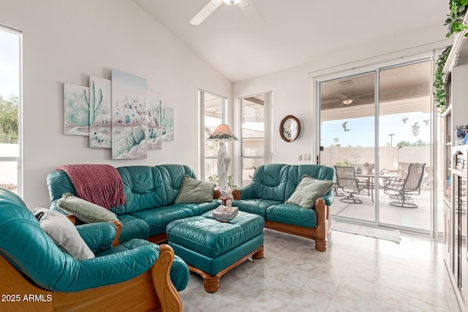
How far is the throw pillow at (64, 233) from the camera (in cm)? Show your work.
Edges: (39, 207), (89, 258)
Actual size ≈ 35.9 cm
Apparent size = √((89 − 39)² + (258 − 207)²) = 71 px
Focal length ≈ 230 px
Distance = focal length × actual size ÷ apparent size = 230 × 35.9 ÷ 71 = 116.3 cm
